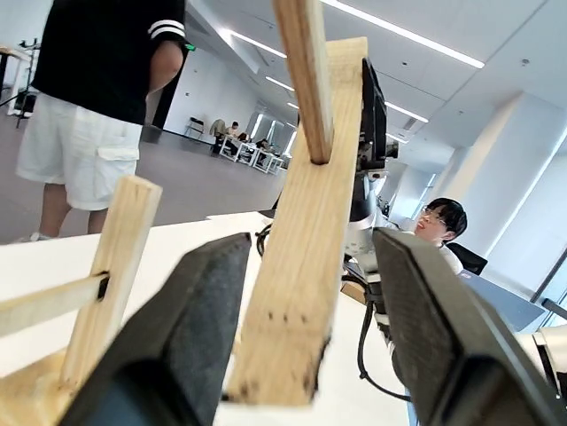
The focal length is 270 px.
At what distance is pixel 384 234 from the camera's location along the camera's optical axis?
8.6 cm

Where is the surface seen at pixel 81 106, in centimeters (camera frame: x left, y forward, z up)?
(74.3, 91.9, 41.7)

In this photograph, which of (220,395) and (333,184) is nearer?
(220,395)

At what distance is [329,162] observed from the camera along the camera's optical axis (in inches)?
5.14

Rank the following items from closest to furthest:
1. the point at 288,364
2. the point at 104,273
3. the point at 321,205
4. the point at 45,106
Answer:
the point at 288,364 < the point at 321,205 < the point at 104,273 < the point at 45,106

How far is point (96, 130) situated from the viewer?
947mm

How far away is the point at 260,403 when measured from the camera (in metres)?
0.080

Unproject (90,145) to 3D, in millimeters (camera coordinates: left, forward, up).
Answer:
(734, 953, 289)

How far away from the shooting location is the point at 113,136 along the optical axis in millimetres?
978

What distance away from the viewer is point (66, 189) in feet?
3.233

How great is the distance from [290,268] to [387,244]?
4.1 cm

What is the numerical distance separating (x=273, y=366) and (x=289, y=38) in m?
0.103

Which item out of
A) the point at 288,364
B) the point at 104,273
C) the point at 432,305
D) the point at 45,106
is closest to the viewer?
the point at 432,305

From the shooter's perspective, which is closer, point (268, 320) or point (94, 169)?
point (268, 320)

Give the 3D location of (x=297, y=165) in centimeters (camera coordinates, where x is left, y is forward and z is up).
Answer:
(0.0, 13.1, 3.1)

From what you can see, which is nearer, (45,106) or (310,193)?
(310,193)

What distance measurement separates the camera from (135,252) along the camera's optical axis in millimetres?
224

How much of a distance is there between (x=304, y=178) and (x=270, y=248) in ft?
0.124

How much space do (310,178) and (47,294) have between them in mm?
197

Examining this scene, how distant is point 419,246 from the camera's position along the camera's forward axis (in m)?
0.074

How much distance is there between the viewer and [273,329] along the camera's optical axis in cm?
9.4

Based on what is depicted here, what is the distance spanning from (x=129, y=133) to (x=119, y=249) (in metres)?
1.000

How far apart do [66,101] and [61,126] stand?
8.7cm
